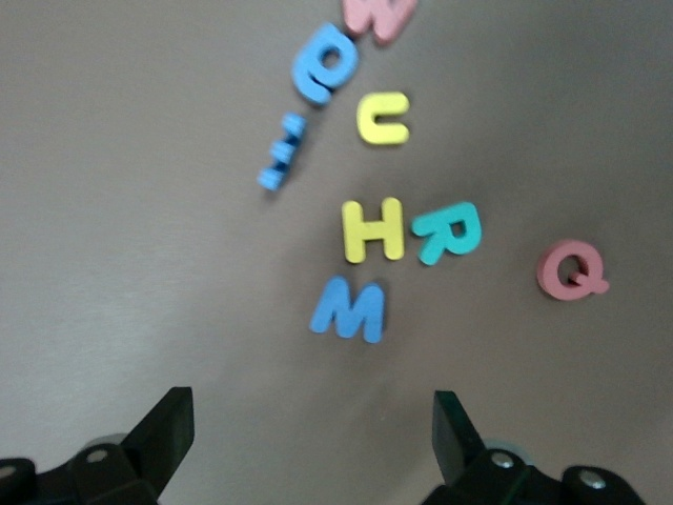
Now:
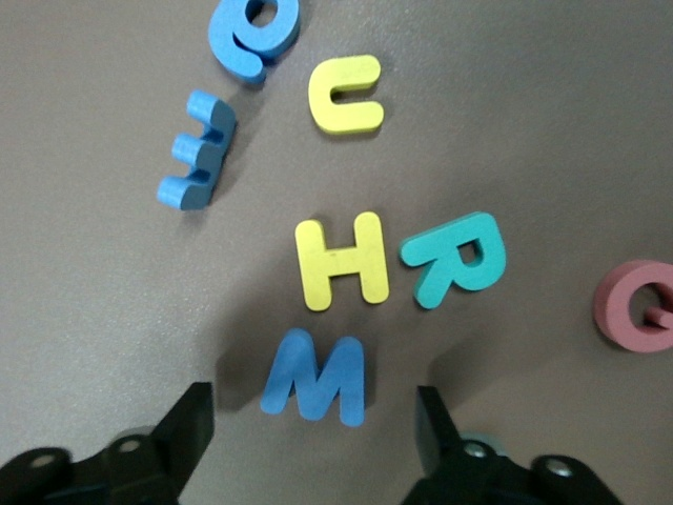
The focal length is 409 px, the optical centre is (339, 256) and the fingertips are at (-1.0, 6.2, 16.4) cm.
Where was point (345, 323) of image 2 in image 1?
[372, 271]
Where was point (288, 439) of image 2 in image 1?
[327, 350]
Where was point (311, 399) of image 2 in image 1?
[345, 323]
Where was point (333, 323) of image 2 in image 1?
[363, 272]
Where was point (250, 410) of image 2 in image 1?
[302, 330]
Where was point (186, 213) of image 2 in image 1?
[268, 190]
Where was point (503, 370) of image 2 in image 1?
[475, 310]
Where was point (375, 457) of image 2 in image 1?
[386, 364]
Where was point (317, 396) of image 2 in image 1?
[349, 322]
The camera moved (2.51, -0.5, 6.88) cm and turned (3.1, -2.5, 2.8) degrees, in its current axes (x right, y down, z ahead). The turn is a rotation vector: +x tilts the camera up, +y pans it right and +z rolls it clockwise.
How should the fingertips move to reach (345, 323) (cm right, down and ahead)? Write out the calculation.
In image 1: (372, 271)
Lens distortion: small
Without the rotation = (372, 271) rotated by (-3.1, 2.5, -2.8) degrees = (391, 291)
Shift in x = 391 - 345 = 46 px
Pixels from centre = 391 - 339 = 52 px
Depth = (focal length * move right - pixels from centre * move ahead) / shift = (409 * 2.51 - 52 * 6.88) / 46 = (1026.59 - 357.76) / 46 = 668.83 / 46 = 14.5 cm
Right of the camera = (x - centre x) * depth / focal length = (345 - 339) * 14.5 / 409 = 0.2 cm
Down from the camera = (y - centre y) * depth / focal length = (323 - 256) * 14.5 / 409 = 2.4 cm
From the fingertips = (right, down, depth) - fingertips = (0.2, 2.4, 14.5) - (-1.0, 6.2, 16.4) = (1.2, -3.8, -1.9) cm
Would the fingertips close on that exact spot? no
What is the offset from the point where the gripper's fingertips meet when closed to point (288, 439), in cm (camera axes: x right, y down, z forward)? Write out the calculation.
In image 1: (327, 350)
Lens distortion: small
Without the rotation = (327, 350) rotated by (-3.1, 2.5, -2.8) degrees = (350, 374)
Shift in y = 374 - 439 = -65 px
Pixels from centre = 374 - 256 = 118 px
Depth = (focal length * move down - pixels from centre * move ahead) / shift = (409 * (-0.5) - 118 * 6.88) / (-65) = (-204.5 - 811.84) / (-65) = -1016.34 / (-65) = 15.6 cm
Right of the camera = (x - centre x) * depth / focal length = (288 - 339) * 15.6 / 409 = -1.9 cm
Down from the camera = (y - centre y) * depth / focal length = (439 - 256) * 15.6 / 409 = 7.0 cm
From the fingertips = (right, down, depth) - fingertips = (-1.9, 7.0, 15.6) - (-1.0, 6.2, 16.4) = (-0.9, 0.8, -0.8) cm
Would the fingertips close on that exact spot? yes
